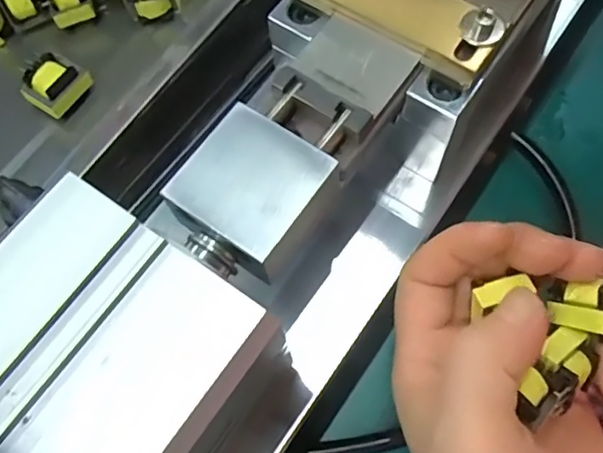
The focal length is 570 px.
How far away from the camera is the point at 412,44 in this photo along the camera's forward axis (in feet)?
0.643

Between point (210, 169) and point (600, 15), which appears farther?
point (600, 15)

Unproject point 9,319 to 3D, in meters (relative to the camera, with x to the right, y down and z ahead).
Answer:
(-0.074, 0.024, 0.144)

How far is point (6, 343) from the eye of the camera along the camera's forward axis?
14.1 cm

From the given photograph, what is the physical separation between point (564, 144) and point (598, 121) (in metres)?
0.025

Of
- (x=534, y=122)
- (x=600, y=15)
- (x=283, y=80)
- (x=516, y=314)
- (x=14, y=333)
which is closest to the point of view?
(x=14, y=333)

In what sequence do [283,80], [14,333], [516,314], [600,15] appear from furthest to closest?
[600,15]
[283,80]
[516,314]
[14,333]

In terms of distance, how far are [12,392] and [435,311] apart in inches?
5.17

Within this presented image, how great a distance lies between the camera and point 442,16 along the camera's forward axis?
19.7cm

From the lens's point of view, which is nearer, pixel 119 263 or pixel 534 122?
pixel 119 263

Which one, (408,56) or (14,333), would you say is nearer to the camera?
(14,333)

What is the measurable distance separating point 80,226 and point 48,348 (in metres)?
0.032

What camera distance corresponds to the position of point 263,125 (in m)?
0.180

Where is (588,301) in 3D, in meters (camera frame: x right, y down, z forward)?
(0.093, 0.024, 0.184)

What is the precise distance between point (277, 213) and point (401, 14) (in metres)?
0.086

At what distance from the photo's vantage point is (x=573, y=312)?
18.5 cm

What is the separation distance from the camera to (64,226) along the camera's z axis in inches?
5.91

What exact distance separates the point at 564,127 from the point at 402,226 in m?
0.196

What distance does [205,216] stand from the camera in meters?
0.171

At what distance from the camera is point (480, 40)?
19.1 cm

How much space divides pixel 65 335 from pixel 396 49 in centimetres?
14.1

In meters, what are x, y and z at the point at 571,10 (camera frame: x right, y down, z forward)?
(0.171, -0.137, 0.362)

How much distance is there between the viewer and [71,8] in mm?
276
